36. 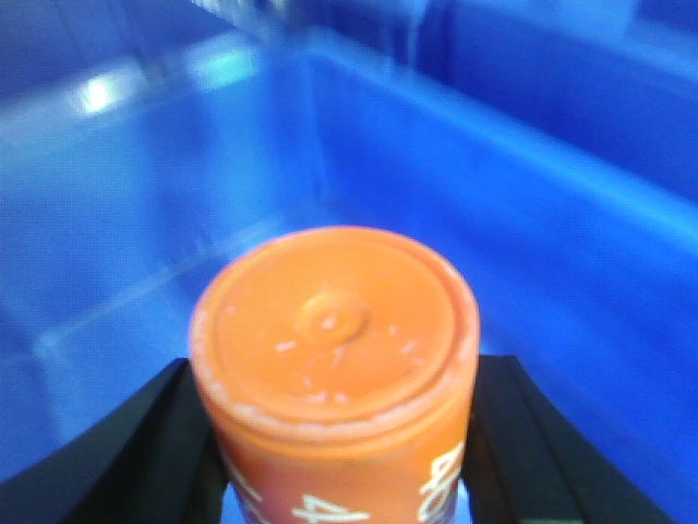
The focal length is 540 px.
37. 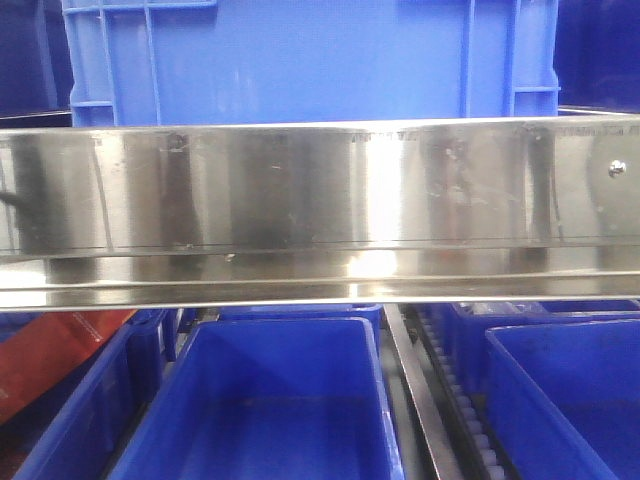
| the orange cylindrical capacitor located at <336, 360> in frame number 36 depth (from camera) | 7.9 centimeters. |
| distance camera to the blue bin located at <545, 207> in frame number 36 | 29.2 centimeters. |
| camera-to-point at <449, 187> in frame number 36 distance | 35.4 centimeters. |
